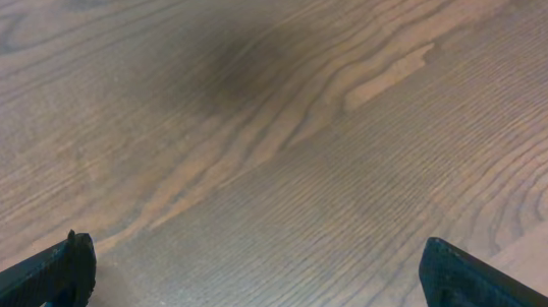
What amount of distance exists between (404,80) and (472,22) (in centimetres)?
10.8

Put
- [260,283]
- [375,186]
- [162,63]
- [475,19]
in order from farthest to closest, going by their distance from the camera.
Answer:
[475,19] → [162,63] → [375,186] → [260,283]

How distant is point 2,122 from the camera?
0.323 m

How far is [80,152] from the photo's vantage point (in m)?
0.319

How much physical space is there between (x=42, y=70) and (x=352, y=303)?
0.390 meters

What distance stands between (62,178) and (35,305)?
289 millimetres

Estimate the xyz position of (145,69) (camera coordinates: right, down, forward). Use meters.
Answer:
(-0.137, -0.090, 0.342)

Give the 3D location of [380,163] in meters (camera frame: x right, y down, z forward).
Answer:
(0.103, 0.009, 0.327)

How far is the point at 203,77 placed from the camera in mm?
342

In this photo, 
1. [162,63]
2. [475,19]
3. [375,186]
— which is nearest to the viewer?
[375,186]

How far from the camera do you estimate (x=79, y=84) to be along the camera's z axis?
0.335m

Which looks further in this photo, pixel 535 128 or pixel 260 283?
pixel 535 128

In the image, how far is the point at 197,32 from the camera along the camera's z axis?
13.94 inches

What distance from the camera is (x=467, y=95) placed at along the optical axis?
34.7cm

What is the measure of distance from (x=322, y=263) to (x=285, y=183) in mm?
80

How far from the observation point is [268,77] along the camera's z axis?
0.344 metres

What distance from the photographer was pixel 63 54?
0.342 m

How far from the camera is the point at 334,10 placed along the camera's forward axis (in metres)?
0.366

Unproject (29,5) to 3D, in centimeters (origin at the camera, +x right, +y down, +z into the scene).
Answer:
(-28.0, -16.9, 35.4)

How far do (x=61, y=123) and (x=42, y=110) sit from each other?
0.027 metres

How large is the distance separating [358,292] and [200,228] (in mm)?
153

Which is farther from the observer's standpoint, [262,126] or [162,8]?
[162,8]
